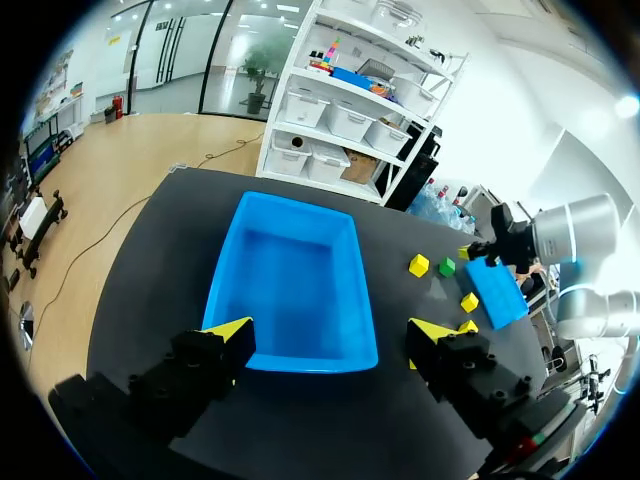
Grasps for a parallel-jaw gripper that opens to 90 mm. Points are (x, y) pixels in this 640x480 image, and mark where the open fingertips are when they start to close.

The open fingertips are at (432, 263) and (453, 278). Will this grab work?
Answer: Yes

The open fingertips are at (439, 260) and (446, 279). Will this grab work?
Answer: Yes

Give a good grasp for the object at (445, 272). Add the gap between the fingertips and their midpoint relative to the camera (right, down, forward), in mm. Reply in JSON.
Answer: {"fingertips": [[434, 262], [452, 277]], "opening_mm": 62, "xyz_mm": [274, 62, 454]}

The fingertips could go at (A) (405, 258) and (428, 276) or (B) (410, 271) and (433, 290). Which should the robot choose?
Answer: A

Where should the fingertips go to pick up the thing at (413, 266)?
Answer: [[406, 261], [425, 274]]

